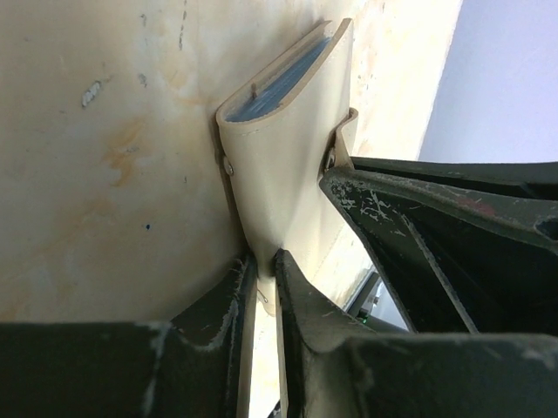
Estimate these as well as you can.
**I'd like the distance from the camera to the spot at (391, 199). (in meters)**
From the viewpoint of this photo, the spot at (391, 199) is 0.127 meters away.

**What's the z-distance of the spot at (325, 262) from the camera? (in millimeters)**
The z-distance from the camera to the spot at (325, 262) is 267 millimeters.

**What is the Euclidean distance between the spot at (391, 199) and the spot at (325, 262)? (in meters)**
Taking depth into account, the spot at (391, 199) and the spot at (325, 262) are 0.146 meters apart.

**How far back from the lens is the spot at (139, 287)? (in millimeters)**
The spot at (139, 287) appears at a camera distance of 99 millimeters.

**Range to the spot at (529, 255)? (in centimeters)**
In camera coordinates, the spot at (529, 255) has a depth of 10.2 centimeters.

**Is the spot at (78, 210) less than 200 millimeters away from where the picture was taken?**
yes

